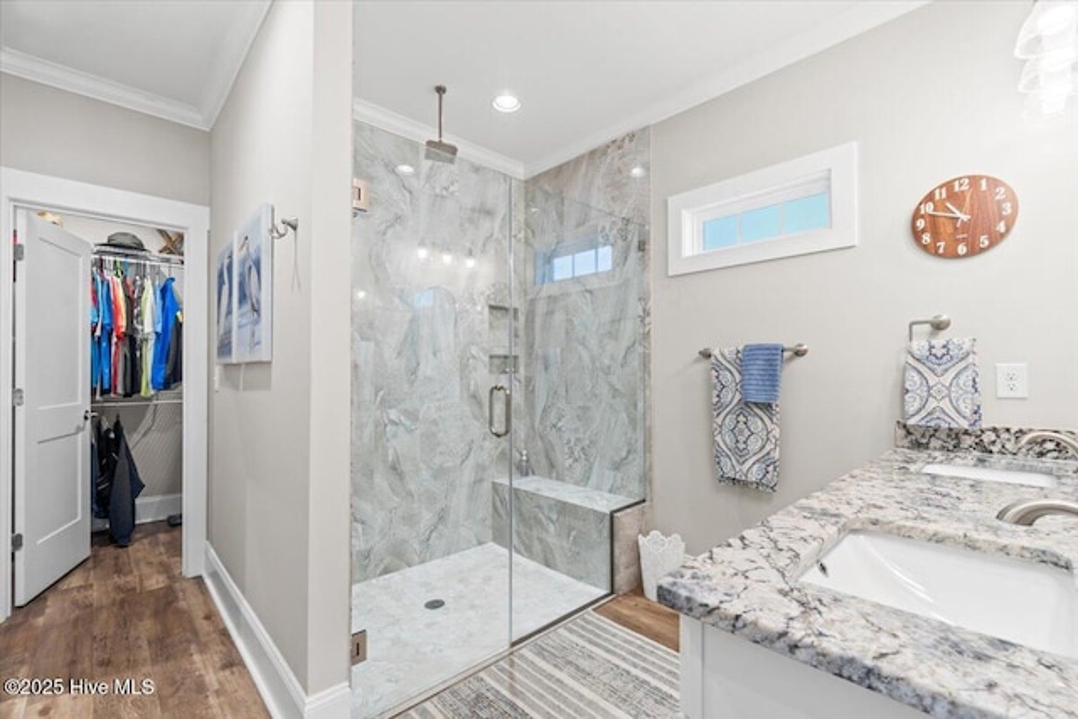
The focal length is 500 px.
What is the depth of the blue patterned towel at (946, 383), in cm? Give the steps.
Edge pixels: (941, 337), (941, 428)
Physical size ≈ 32.6 cm
Apparent size = 428 - 337 = 91 px
Distance from the camera = focal length * physical size / apparent size = 500 * 32.6 / 91 = 179.1 cm
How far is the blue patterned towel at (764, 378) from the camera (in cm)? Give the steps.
Edge pixels: (762, 343), (762, 405)
Physical size ≈ 27.9 cm
Apparent size = 405 - 343 = 62 px
Distance from the camera = focal length * physical size / apparent size = 500 * 27.9 / 62 = 225.0 cm
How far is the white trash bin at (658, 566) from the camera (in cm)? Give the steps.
Edge pixels: (655, 530), (655, 601)
Physical size ≈ 36.7 cm
Apparent size = 601 - 530 = 71 px
Distance from the camera = focal length * physical size / apparent size = 500 * 36.7 / 71 = 258.5 cm
